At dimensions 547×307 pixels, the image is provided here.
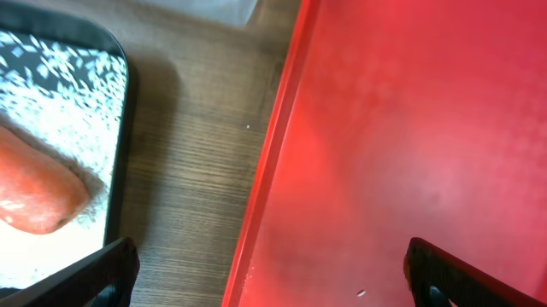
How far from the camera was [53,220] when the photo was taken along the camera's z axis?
15.1cm

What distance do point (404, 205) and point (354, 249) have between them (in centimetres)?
5.4

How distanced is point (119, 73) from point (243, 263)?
0.158 metres

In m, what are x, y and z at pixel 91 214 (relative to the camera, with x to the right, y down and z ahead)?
(-0.123, 0.040, 0.185)

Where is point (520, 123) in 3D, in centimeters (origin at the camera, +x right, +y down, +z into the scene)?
(20.4, -2.6, 22.7)

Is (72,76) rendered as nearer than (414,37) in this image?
Yes

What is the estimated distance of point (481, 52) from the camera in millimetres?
212

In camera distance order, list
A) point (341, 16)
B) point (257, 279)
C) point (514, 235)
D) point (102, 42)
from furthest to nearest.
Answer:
1. point (514, 235)
2. point (257, 279)
3. point (341, 16)
4. point (102, 42)

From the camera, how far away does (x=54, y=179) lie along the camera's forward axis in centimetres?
15.4

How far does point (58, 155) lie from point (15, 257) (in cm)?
7.7

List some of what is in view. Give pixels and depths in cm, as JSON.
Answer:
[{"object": "orange carrot", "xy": [34, 192], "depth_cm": 14.7}, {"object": "red tray", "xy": [410, 128], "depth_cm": 21.3}]

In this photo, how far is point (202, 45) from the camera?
18.5 centimetres

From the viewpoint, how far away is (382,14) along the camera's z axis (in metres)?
0.196

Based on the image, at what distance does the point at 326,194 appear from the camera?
0.695ft

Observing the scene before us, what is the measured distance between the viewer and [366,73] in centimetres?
20.1

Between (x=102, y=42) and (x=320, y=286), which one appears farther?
(x=320, y=286)

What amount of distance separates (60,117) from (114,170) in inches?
1.93

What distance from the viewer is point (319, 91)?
0.651 feet
